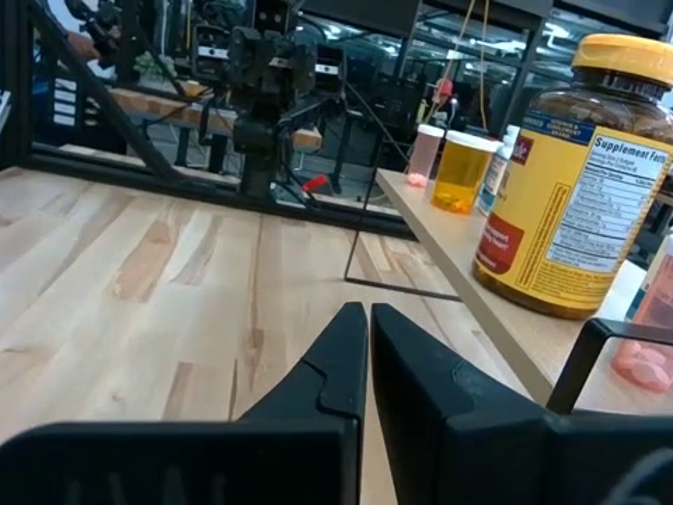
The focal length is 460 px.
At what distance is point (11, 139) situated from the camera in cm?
66.8

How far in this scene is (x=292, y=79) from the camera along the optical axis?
58.3 cm

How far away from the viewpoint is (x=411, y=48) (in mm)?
4325

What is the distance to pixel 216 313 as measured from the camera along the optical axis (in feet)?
1.447

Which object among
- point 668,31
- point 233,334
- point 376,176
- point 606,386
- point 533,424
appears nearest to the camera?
point 533,424

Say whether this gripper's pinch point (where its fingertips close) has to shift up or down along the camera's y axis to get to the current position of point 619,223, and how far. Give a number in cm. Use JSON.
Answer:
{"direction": "up", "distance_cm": 3.2}

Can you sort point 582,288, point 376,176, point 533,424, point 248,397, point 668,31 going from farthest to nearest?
point 668,31 > point 376,176 > point 248,397 > point 582,288 > point 533,424

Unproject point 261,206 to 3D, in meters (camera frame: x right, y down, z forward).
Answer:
(-0.123, -0.075, 0.753)

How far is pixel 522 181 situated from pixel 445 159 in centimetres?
18.0

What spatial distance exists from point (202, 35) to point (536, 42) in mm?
4839

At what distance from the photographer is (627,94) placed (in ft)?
0.695

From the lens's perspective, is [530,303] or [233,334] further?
[233,334]

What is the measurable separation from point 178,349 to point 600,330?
0.317m

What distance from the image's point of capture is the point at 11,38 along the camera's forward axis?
618 millimetres

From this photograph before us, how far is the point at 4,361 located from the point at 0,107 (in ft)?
1.612

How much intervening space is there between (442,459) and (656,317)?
175mm

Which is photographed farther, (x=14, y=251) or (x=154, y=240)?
(x=154, y=240)

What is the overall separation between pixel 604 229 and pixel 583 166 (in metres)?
0.032

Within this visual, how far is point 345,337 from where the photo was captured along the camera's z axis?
86 millimetres

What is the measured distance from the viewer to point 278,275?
55.0 centimetres

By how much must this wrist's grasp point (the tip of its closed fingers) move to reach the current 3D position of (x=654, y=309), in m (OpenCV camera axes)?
(0.123, 0.005, 0.082)

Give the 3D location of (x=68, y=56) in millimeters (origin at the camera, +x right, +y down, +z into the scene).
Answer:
(-385, -281, 650)

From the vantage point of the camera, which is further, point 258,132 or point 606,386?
point 258,132

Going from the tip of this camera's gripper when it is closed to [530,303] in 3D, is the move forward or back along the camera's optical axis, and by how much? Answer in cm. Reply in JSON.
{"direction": "forward", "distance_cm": 12.6}

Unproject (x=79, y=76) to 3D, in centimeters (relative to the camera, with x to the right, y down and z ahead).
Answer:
(-37.5, -25.7, 66.1)

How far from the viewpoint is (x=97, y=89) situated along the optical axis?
0.671 meters

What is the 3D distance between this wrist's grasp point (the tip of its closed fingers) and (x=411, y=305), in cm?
45.9
